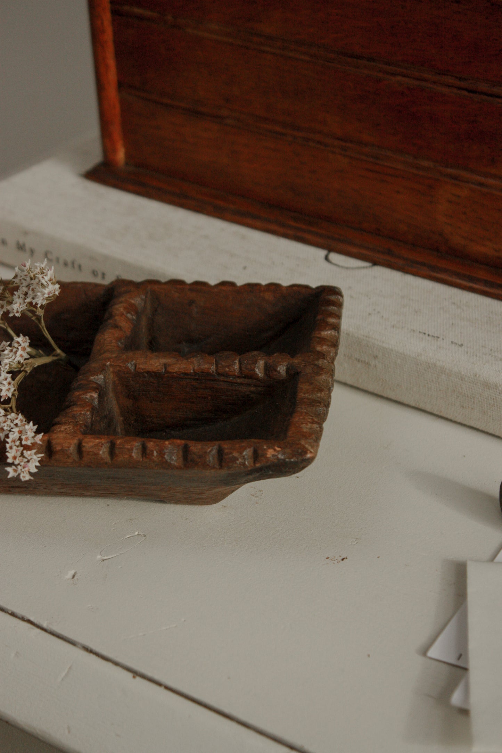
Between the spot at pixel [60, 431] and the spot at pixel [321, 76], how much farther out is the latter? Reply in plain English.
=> Around 14.2 centimeters deeper.
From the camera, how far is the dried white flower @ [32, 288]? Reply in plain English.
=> 49.7 centimeters from the camera.
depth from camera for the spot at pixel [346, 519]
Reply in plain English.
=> It's about 50.4 centimeters away.
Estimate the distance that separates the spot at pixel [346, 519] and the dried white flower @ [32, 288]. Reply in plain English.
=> Roughly 16.9 centimeters in a straight line.
